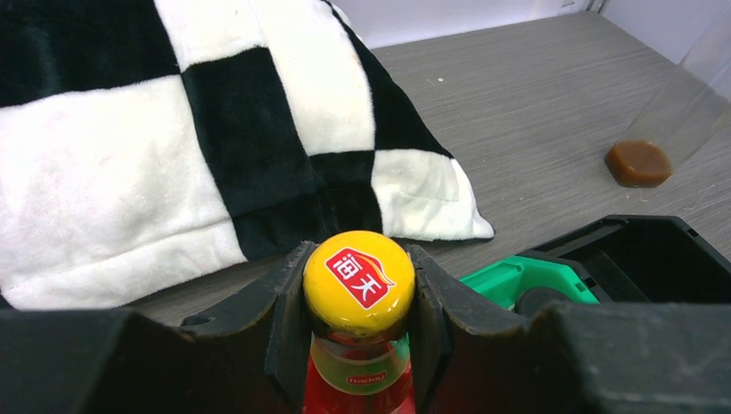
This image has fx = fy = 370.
Question: Which of the two, the surface at (x=624, y=334) or the surface at (x=487, y=261), is further from the camera?
Answer: surface at (x=487, y=261)

Question: What distance separates the surface at (x=508, y=281) from the camera? [cm] Just the number.
Answer: 30.5

Question: Which is the far one, the surface at (x=262, y=57) or the surface at (x=729, y=197)?
Answer: surface at (x=729, y=197)

Question: Depth of the surface at (x=25, y=146) from the viewer? [cm] Just the number.
Answer: 20.9

